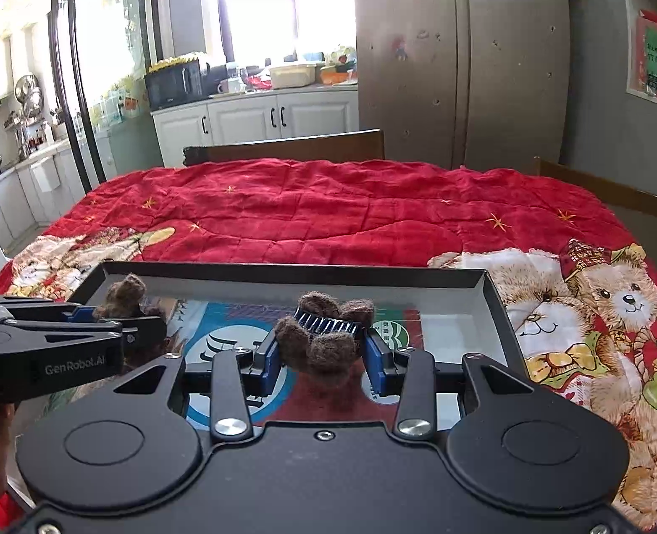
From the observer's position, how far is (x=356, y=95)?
1.409m

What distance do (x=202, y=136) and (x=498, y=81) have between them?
1616mm

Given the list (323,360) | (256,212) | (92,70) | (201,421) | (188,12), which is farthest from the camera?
(188,12)

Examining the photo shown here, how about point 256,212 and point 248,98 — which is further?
point 248,98

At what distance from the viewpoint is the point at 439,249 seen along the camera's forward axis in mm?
281

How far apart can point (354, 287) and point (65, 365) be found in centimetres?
17.8

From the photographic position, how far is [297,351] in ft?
0.410

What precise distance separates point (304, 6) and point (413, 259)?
2050 millimetres

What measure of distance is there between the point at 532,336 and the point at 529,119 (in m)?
1.216

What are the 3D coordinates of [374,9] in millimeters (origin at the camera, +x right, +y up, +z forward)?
(177, 954, 863)

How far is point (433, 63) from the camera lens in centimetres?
95.3

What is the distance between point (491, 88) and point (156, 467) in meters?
1.340

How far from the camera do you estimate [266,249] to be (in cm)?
29.3

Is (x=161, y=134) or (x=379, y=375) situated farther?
(x=161, y=134)

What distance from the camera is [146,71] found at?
5.191 ft

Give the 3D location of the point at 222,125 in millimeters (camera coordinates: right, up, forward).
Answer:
(-614, 819, 1617)

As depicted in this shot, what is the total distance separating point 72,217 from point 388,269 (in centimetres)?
54.4

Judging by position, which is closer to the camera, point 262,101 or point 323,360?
point 323,360

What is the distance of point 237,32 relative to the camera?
1.643 m

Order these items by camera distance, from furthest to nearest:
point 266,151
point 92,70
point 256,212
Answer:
point 92,70 > point 266,151 > point 256,212

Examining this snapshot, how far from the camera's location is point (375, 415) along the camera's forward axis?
6.10 inches

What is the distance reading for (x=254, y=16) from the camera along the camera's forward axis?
61.50 inches

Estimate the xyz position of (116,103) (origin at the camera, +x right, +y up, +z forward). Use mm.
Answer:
(-1364, 1045, 1471)
